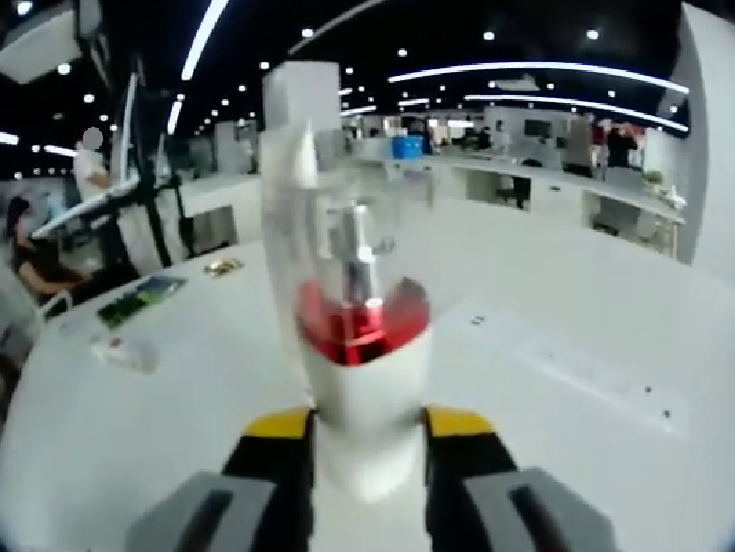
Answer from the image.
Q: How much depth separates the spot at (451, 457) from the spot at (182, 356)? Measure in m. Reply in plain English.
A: It's 0.175 meters deeper.
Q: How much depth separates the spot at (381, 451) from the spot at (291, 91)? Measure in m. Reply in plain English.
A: It's 3.559 meters deeper.
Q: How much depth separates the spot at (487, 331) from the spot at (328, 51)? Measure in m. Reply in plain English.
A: It's 3.363 meters deeper.
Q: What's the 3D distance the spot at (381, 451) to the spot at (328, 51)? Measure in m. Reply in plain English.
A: I get 5.169 meters.
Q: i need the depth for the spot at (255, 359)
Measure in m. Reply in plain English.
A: That's 0.245 meters.
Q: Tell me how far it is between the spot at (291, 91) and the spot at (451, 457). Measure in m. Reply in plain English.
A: ~4.753 meters
